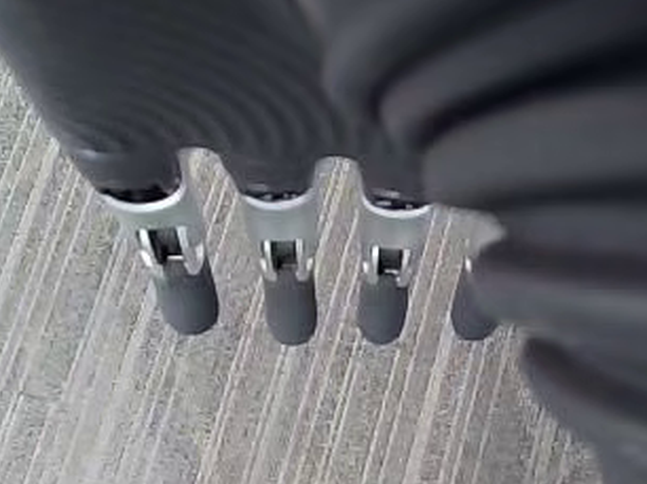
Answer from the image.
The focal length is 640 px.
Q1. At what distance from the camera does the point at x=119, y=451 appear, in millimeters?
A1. 635 mm.

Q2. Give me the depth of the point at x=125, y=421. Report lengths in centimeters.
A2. 64.3 cm.

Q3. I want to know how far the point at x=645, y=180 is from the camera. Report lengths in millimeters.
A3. 60 mm.

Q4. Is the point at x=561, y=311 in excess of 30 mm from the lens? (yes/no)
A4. Yes.

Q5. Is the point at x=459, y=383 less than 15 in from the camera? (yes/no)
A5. No.

